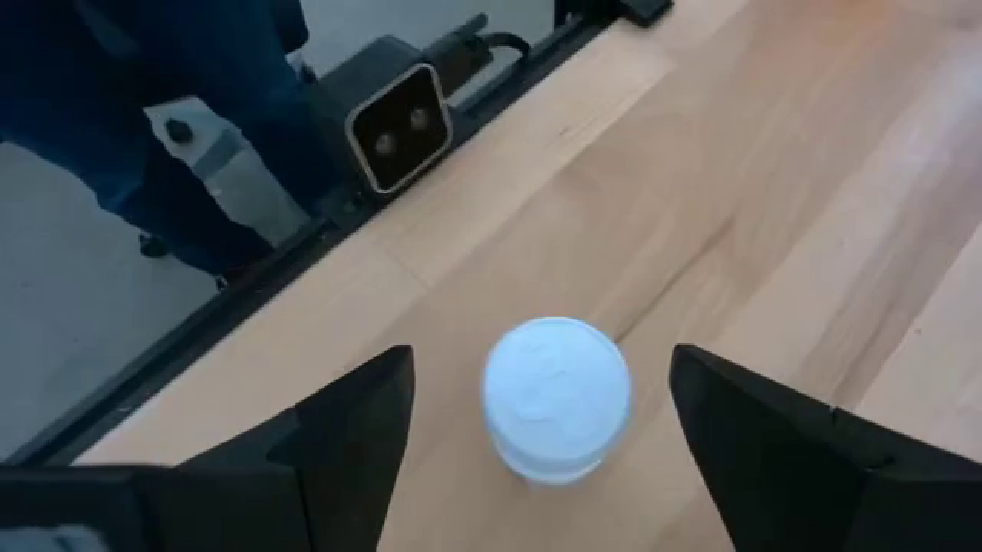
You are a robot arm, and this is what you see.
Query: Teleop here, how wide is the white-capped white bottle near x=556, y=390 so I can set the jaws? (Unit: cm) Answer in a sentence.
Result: Measured across, the white-capped white bottle near x=556, y=390 comes to 3.2 centimetres.
